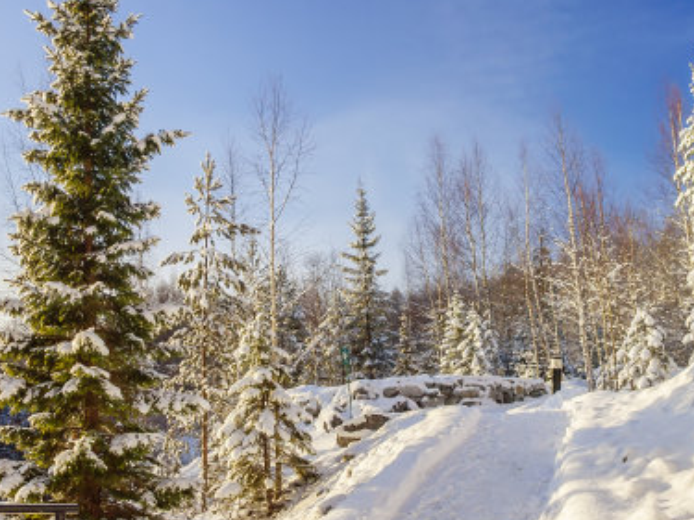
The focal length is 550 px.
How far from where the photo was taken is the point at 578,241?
68.8 ft

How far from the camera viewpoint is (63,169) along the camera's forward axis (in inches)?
374

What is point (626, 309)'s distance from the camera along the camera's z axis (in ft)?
86.9

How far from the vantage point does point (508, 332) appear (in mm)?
42447

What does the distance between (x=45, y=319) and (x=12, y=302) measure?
1.69 ft

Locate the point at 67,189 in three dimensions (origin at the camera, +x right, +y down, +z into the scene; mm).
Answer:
(-4365, -1113, 9452)

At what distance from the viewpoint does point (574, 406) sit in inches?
466

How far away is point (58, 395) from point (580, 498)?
7.33m

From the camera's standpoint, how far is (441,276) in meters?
33.0

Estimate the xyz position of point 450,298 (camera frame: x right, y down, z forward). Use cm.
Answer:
(539, 201, 2756)

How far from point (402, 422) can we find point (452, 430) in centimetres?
352

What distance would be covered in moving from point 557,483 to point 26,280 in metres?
8.56

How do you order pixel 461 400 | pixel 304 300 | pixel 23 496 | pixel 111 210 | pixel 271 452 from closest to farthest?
pixel 23 496 < pixel 111 210 < pixel 271 452 < pixel 461 400 < pixel 304 300

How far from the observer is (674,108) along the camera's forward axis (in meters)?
21.0

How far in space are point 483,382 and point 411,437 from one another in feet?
28.2

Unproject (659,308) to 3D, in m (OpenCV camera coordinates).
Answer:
(18.92, 2.94, 30.79)

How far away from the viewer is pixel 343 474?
11.6m

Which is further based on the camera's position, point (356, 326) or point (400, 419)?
point (356, 326)

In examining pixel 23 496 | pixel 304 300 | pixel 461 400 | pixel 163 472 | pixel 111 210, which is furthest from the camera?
pixel 304 300

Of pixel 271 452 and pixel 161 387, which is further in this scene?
pixel 271 452

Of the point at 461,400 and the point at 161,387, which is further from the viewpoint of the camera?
the point at 461,400

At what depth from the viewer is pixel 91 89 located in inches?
383

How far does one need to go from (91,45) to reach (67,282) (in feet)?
13.1
